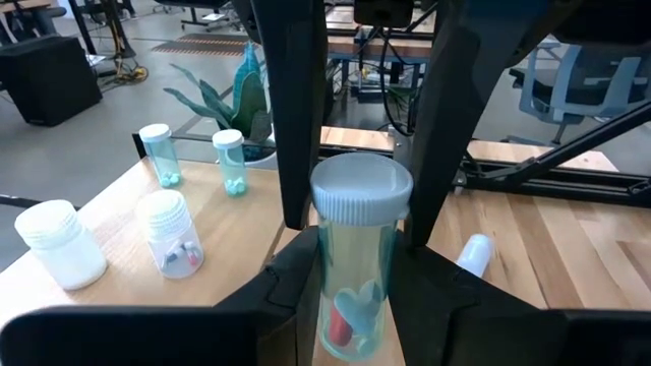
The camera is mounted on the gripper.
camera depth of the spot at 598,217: 52 centimetres
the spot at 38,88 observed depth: 255 centimetres
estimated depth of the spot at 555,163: 52 centimetres
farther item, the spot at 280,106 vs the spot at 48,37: The spot at 48,37
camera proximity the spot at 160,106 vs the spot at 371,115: The spot at 371,115
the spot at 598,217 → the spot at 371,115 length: 208 centimetres
